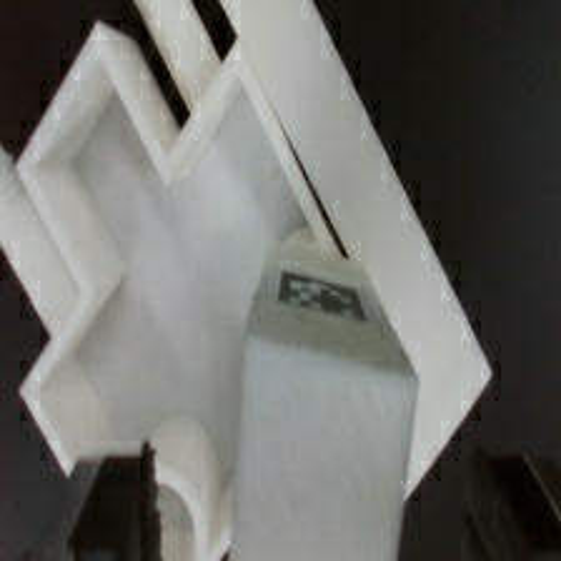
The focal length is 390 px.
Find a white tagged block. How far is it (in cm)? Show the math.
Position in the image: (329, 389)
Endpoints: (244, 402), (411, 413)
Span in the image = √((411 - 244)² + (413 - 402)²) = 167 px
Real span ≈ 2.8 cm
Depth = focal length · real span / span in the image = 390 · 2.8 / 167 = 6.5 cm
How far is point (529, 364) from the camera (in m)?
0.159
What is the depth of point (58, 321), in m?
0.144
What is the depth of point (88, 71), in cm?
12.6
